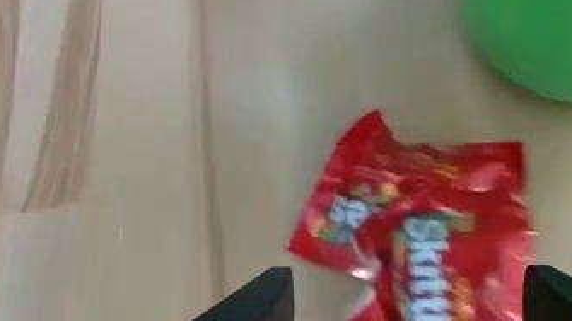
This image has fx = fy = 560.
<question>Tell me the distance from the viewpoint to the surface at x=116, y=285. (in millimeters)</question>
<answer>242</answer>
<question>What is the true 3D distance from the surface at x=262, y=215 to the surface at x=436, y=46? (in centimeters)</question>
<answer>11</answer>
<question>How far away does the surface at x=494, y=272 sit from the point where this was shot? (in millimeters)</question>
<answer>184</answer>
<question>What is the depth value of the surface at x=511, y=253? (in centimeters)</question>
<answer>19</answer>
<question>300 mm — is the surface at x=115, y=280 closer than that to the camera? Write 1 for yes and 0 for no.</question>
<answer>1</answer>
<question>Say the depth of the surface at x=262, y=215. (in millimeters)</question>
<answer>241</answer>
